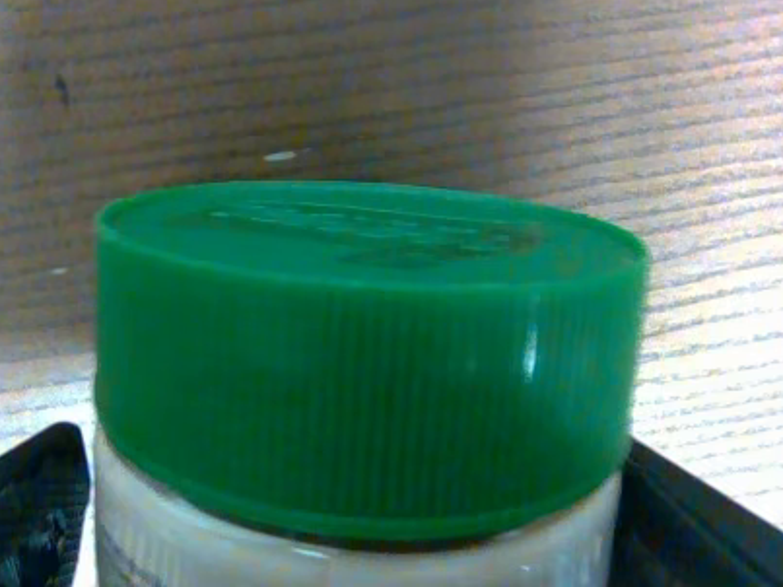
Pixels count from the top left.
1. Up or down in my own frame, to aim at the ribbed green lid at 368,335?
Up
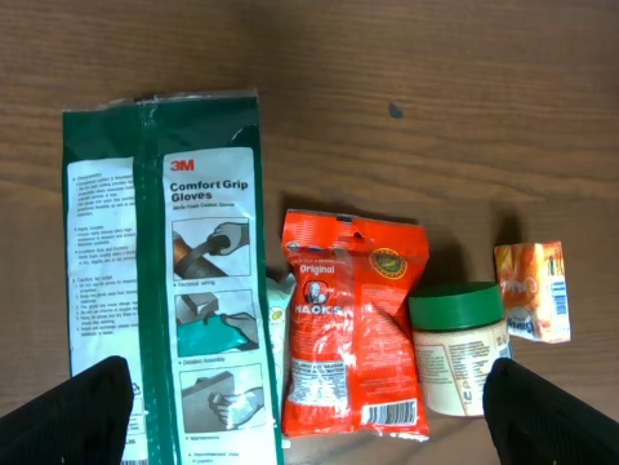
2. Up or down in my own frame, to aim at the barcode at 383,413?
Down
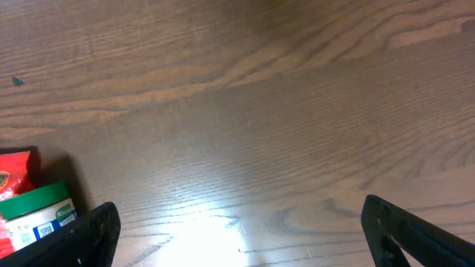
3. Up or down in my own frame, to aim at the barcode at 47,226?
Down
